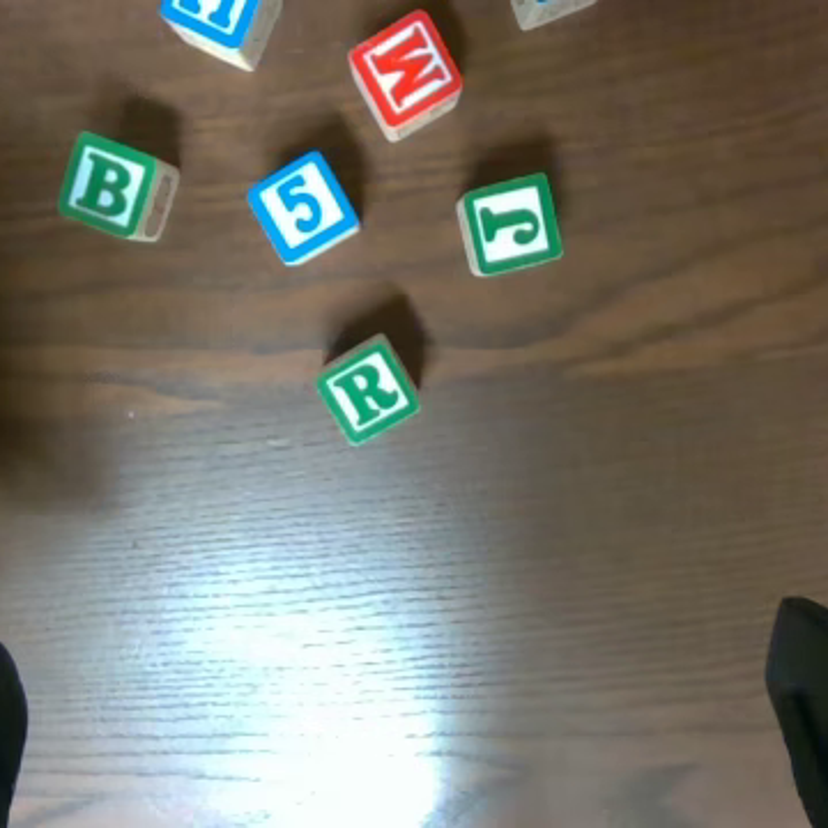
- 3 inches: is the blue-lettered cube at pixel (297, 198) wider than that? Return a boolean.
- False
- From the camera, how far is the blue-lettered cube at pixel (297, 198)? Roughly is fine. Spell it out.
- Ten inches
